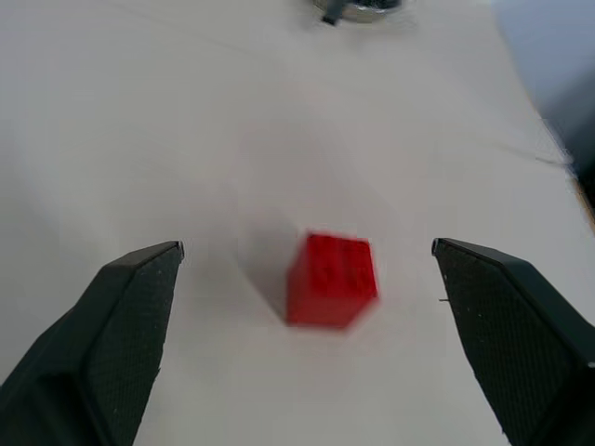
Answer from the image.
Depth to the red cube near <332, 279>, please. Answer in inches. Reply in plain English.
Estimated at 6.1 inches.
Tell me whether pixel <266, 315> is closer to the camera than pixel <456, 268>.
No
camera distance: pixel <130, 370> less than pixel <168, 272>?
Yes
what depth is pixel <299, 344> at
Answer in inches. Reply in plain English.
It's roughly 6.5 inches from the lens.
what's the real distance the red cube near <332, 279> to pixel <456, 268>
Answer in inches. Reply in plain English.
It comes to 2.7 inches.
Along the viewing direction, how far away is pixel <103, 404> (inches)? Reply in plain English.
Looks like 2.4 inches.
